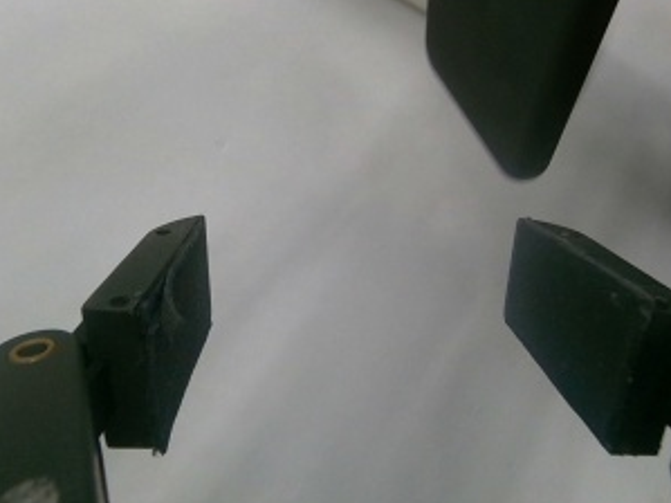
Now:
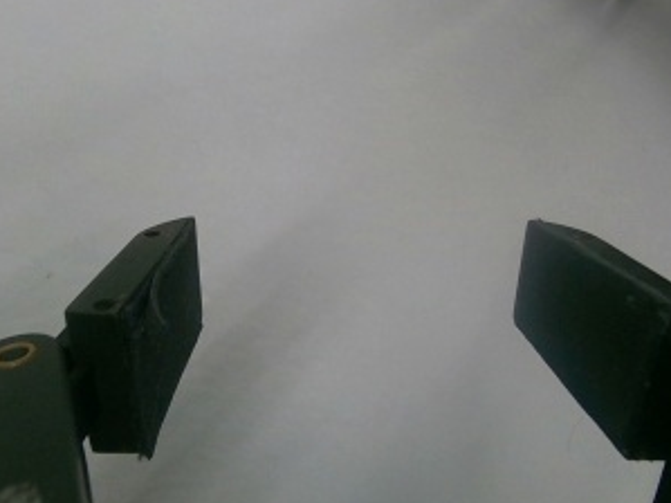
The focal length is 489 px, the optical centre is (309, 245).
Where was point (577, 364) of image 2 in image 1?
on the gripper
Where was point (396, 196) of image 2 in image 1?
[346, 418]
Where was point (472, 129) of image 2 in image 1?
[421, 306]
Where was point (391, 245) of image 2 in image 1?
[345, 483]
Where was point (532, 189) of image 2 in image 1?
[488, 365]
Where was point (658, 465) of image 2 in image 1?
out of view
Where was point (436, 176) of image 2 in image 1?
[386, 379]
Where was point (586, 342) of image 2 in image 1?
on the gripper
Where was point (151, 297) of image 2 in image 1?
on the gripper
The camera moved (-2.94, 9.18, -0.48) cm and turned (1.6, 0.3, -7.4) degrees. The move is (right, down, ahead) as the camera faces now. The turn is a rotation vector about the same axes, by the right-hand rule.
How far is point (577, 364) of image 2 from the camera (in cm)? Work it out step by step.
In image 1: it moves with the camera, so can't triangulate
Depth ≈ 8.8 cm
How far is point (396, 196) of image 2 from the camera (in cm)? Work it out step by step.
In image 1: (346, 418)
Lens distortion: small
With the camera's turn undone = (346, 418) rotated by (-1.6, -0.3, 7.4) degrees = (320, 437)
Disparity in y = 437 − 196 = 241 px
Pixels from centre = 437 − 245 = 192 px
Depth = (focal length × move down − pixels from centre × move ahead) ÷ disparity = (489 × 9.18 − 192 × (-0.48)) ÷ 241 = (4489.02 − (-92.16)) ÷ 241 = 4581.18 ÷ 241 = 19.0 cm
